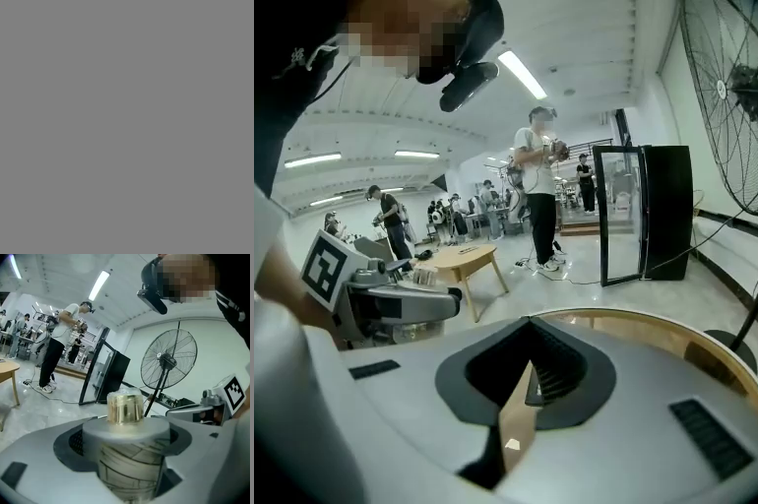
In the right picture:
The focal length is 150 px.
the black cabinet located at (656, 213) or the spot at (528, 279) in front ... black cabinet located at (656, 213)
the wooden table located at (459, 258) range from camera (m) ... 1.101
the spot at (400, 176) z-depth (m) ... 4.570
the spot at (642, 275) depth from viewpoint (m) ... 0.916
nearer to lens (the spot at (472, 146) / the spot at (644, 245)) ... spot at (644, 245)
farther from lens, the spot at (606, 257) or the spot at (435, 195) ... spot at (435, 195)
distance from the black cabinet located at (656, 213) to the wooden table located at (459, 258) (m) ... 1.490
